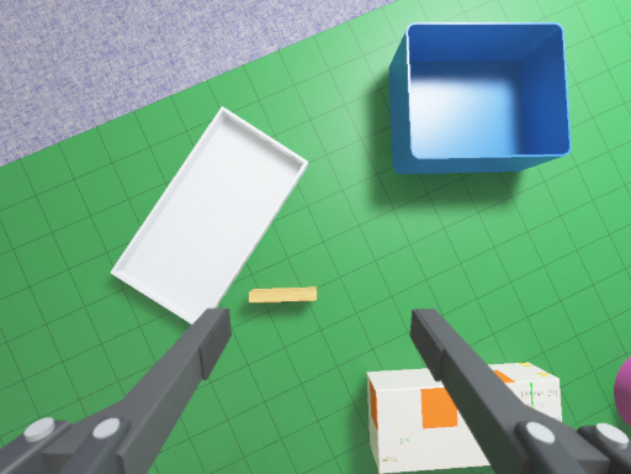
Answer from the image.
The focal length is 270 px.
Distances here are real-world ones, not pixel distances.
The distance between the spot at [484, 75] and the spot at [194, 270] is 371 mm.
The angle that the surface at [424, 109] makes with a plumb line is 90°.
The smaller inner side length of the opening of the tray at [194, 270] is 95 mm.
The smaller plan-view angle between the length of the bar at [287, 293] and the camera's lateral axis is 2°.
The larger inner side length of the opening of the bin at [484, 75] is 142 mm.
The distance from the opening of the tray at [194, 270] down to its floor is 12 mm.
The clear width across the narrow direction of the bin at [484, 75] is 119 mm.
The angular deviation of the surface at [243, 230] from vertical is 90°.
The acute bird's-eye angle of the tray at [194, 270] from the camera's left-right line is 58°.
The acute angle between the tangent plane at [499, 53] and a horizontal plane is 90°.
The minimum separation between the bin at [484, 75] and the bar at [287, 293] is 147 mm.
